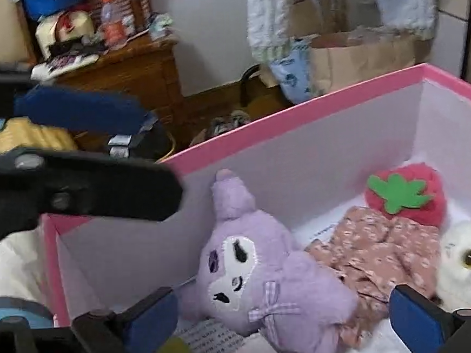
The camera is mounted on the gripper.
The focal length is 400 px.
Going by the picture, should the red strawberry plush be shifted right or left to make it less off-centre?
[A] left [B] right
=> A
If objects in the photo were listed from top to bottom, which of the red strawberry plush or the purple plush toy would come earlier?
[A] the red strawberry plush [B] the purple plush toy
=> A
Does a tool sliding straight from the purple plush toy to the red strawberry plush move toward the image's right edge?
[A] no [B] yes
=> B
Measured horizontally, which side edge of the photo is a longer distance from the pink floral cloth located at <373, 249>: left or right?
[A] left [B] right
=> A
